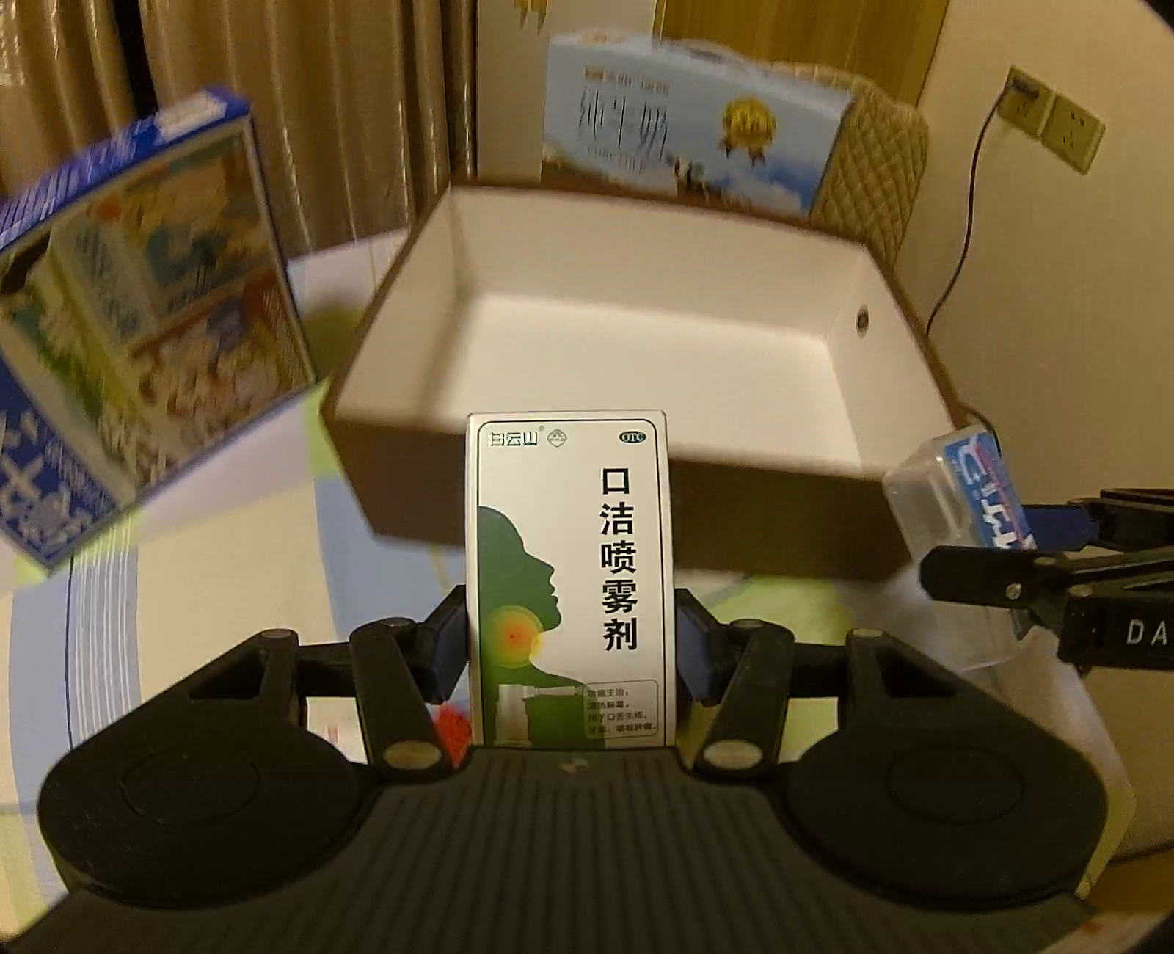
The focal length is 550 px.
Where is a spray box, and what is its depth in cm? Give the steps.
Position in the image: (571, 572)
Edges: (468, 584), (672, 577)
Apparent span = sqrt((672 - 468)**2 + (584 - 577)**2) = 204 px
Real span ~ 5.2 cm
Distance = focal length * real span / apparent span = 550 * 5.2 / 204 = 14.0 cm
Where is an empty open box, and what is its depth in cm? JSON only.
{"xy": [624, 323], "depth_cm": 44.3}
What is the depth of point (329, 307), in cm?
43.5
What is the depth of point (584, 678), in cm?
13.3
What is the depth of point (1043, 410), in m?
0.605
